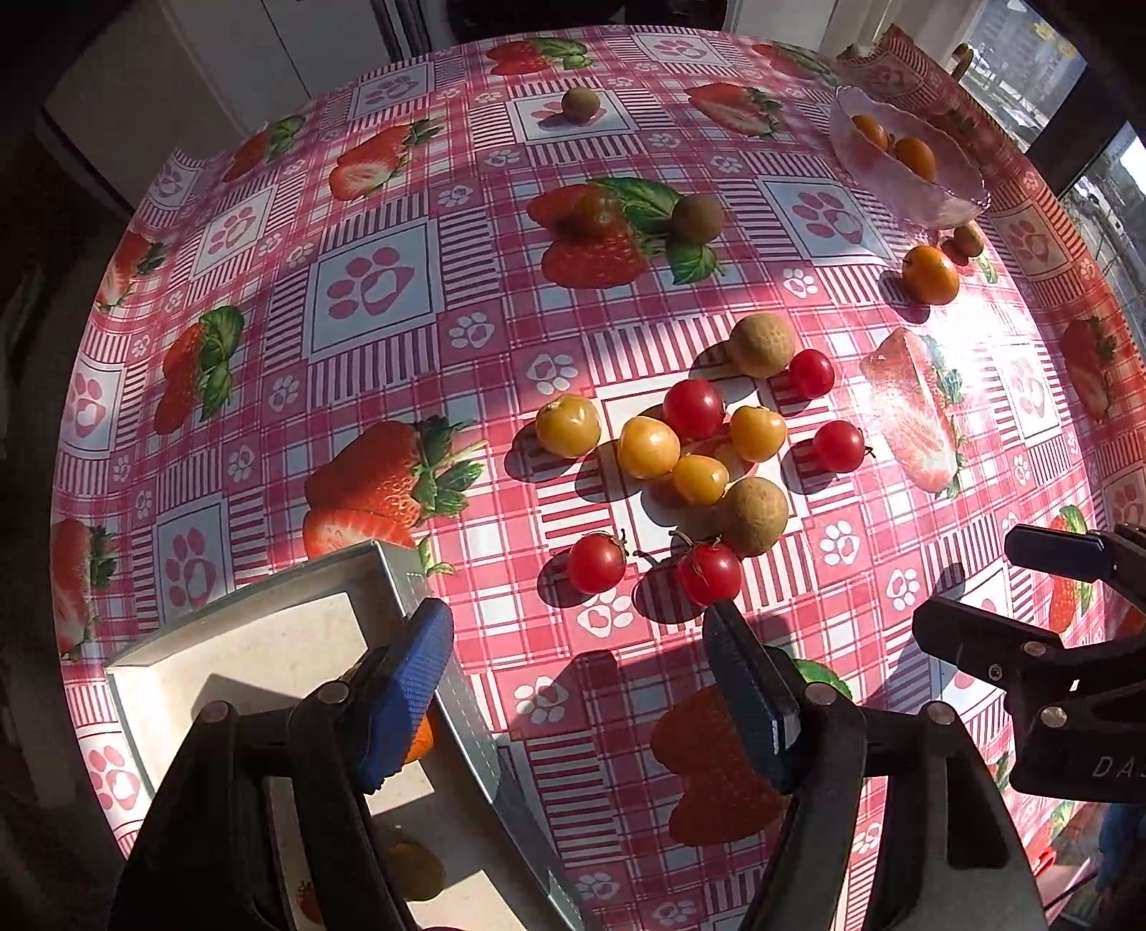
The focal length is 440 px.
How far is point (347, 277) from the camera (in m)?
0.188
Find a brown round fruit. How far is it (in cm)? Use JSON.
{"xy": [698, 215], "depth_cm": 16.7}
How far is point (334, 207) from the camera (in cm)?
20.3
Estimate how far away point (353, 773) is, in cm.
5.6
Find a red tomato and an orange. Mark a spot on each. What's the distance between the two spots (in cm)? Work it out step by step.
Red tomato: pixel (694, 405), depth: about 14.9 cm
Orange: pixel (929, 273), depth: about 15.6 cm
Gap across the image: about 16.7 cm
Depth gap = 15.6 - 14.9 = 0.7 cm
Distance = sqrt(gap across the image^2 + depth gap^2) = sqrt(16.7^2 + 0.7^2) = 16.7 cm
